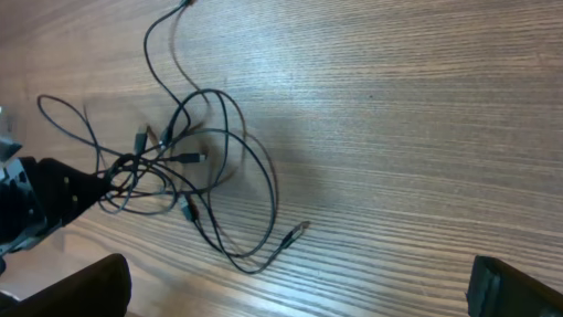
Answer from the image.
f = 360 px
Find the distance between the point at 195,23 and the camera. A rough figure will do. about 42 cm
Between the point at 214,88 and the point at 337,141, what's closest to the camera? the point at 337,141
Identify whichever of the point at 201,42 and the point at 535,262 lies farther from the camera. the point at 201,42
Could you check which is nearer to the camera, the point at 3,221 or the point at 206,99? the point at 3,221
